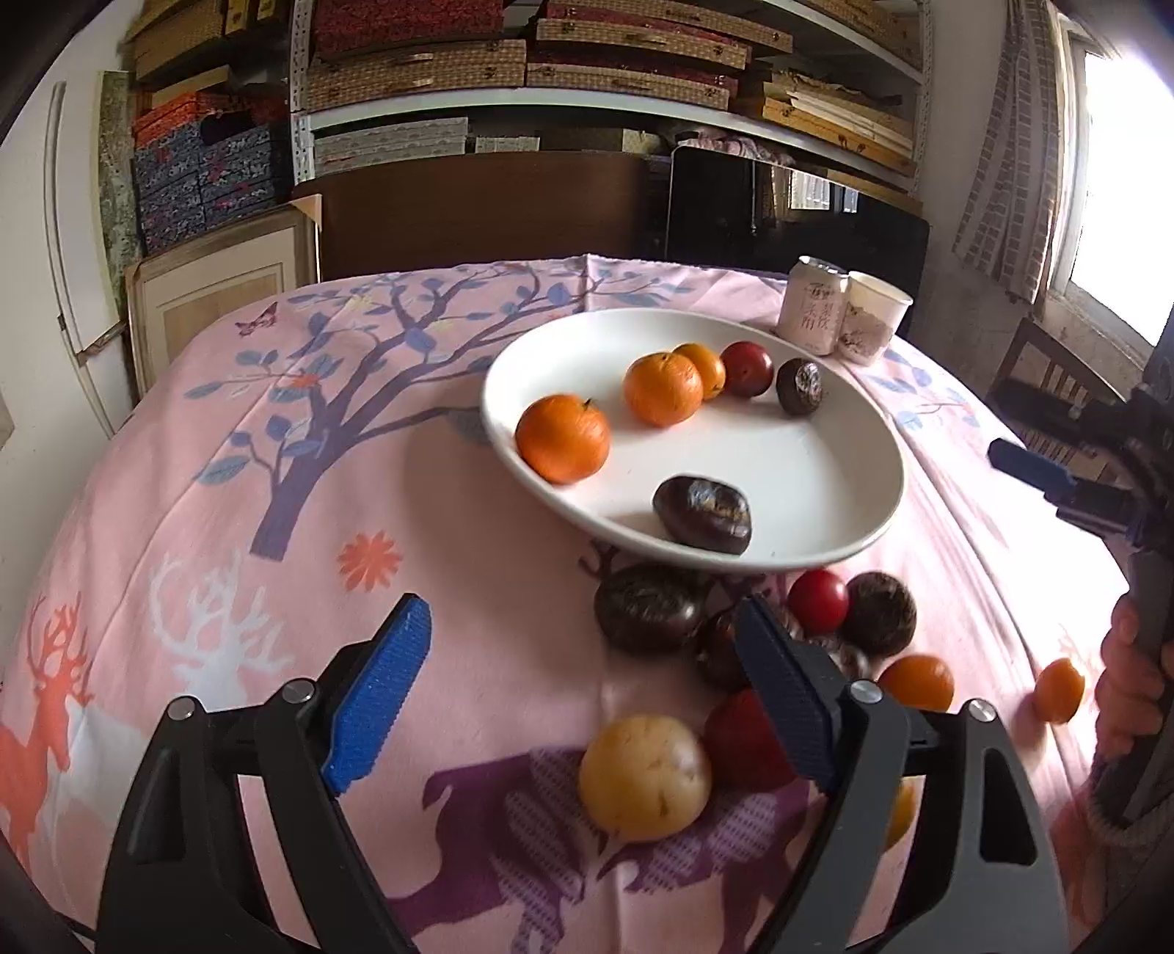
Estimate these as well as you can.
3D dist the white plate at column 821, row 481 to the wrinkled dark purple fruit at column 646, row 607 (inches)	6
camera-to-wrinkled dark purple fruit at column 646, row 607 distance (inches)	6
